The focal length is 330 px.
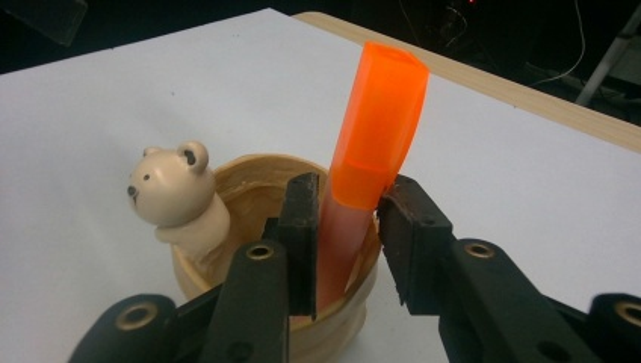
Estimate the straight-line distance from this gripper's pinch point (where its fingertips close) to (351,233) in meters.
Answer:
0.025

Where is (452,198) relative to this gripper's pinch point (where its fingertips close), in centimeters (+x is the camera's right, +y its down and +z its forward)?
(8.5, 0.6, 11.8)

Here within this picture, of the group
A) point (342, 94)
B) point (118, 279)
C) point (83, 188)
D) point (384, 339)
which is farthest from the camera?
point (342, 94)

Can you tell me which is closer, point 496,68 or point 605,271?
point 605,271

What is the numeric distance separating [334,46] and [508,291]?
0.415m

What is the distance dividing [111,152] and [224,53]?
19.8cm

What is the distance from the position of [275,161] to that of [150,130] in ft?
0.653

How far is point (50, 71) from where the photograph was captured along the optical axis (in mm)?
363

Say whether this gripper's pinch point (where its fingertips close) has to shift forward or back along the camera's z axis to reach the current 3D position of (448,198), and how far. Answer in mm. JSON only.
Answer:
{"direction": "forward", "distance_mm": 118}

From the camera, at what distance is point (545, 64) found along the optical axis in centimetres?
145.1

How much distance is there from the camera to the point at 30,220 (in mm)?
213

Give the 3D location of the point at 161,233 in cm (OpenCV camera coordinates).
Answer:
(-5.1, 1.7, 10.6)

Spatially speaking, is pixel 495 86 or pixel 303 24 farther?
pixel 303 24

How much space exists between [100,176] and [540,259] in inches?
11.92

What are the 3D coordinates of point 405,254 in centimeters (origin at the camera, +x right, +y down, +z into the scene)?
(2.0, 1.7, 7.7)

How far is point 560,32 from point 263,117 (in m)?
1.572

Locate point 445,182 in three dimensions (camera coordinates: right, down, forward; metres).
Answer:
(0.093, 0.001, 0.242)

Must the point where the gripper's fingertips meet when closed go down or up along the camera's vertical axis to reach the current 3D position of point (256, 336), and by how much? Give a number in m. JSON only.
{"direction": "down", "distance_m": 0.017}

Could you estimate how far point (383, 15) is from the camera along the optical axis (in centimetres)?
138.5

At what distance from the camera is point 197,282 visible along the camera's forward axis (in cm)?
8.3

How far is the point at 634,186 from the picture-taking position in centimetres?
24.0

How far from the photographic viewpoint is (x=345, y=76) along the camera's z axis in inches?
14.28

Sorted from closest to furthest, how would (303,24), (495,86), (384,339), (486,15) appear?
(384,339)
(495,86)
(303,24)
(486,15)

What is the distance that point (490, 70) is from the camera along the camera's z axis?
164.1cm

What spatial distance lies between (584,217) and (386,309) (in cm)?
15.7

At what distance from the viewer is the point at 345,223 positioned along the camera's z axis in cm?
8.7

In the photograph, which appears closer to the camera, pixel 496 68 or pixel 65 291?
pixel 65 291
